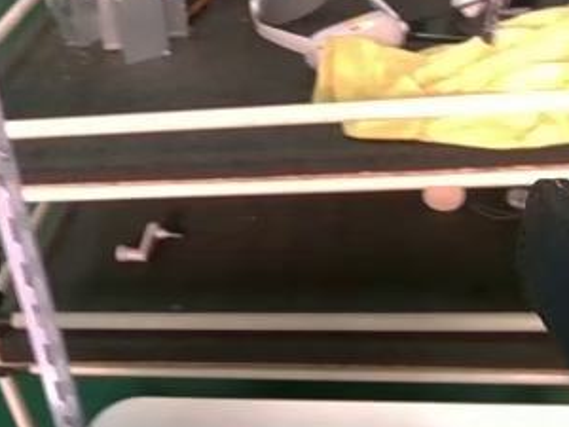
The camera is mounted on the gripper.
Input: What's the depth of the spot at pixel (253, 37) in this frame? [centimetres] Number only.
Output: 151.5
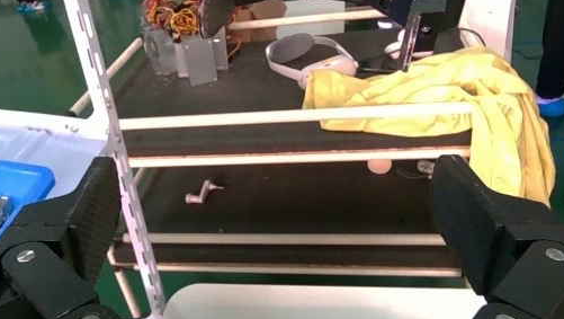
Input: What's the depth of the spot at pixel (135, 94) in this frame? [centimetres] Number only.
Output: 147.3
